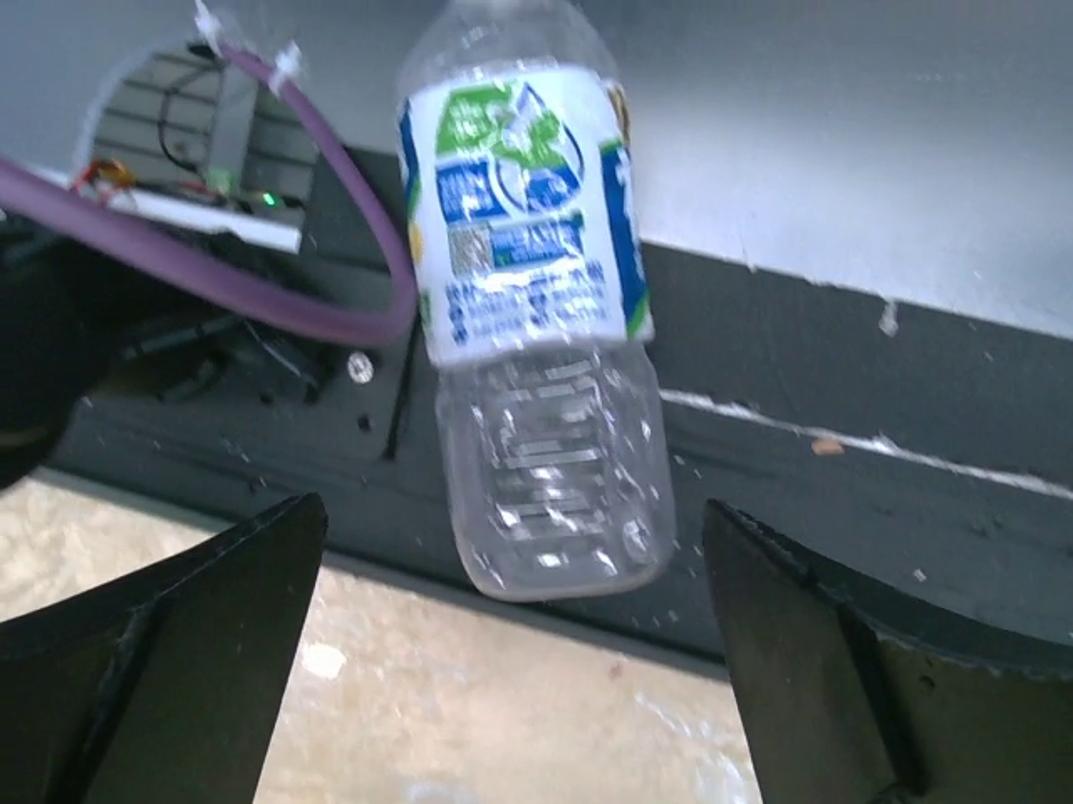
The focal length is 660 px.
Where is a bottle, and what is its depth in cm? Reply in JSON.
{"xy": [512, 121], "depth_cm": 16.7}
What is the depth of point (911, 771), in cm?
7.1
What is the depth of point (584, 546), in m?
0.180
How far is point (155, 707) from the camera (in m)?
0.083
